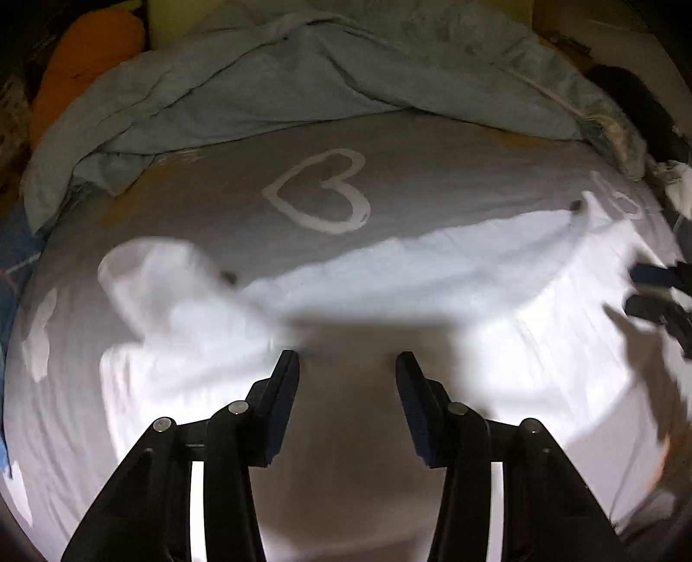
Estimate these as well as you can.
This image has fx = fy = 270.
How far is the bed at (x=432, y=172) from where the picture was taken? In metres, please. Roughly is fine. approximately 0.26m
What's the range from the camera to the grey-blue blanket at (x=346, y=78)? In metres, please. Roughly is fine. approximately 0.30m
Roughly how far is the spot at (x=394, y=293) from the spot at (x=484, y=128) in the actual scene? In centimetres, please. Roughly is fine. approximately 35cm
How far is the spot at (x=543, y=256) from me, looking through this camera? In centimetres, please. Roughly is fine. approximately 19cm
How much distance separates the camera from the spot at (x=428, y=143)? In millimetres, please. approximately 293mm
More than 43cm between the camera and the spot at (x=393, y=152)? nope
